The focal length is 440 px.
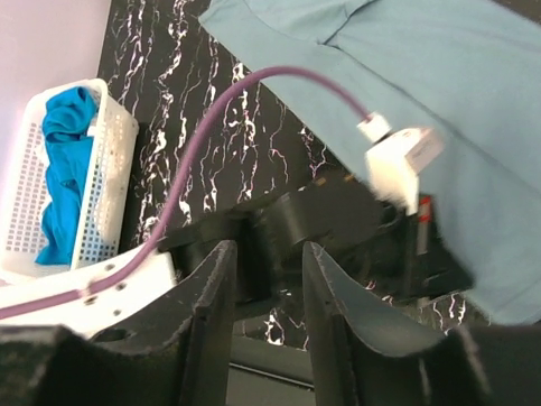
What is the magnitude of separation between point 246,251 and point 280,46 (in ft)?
1.334

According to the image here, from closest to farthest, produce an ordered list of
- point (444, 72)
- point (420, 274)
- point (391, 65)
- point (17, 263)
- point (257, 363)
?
1. point (420, 274)
2. point (444, 72)
3. point (391, 65)
4. point (257, 363)
5. point (17, 263)

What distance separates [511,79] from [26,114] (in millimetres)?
821

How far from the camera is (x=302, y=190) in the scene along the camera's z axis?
0.950 feet

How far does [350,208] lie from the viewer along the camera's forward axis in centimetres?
29.5

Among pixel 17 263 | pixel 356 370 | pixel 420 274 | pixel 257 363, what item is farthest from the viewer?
pixel 17 263

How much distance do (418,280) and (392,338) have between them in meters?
0.325

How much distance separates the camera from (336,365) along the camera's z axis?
78mm

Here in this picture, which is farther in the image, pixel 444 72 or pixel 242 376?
pixel 242 376

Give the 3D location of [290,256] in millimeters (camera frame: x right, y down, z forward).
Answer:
(14, 37, 306)

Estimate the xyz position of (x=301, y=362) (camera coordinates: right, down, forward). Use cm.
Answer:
(3.8, 19.4, 53.5)

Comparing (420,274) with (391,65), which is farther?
(391,65)

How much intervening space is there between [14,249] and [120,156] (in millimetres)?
285

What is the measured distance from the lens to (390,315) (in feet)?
0.285

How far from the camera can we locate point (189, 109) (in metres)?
0.732

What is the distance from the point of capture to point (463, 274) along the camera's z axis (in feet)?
1.363

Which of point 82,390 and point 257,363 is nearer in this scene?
point 82,390

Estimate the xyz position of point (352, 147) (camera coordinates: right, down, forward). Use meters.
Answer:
(0.102, -0.069, 0.544)

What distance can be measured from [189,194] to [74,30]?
51.8cm

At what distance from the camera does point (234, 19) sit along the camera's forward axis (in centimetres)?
70.4

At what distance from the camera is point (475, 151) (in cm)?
46.1

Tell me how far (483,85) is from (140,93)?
59.6 centimetres

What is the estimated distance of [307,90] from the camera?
0.598 metres
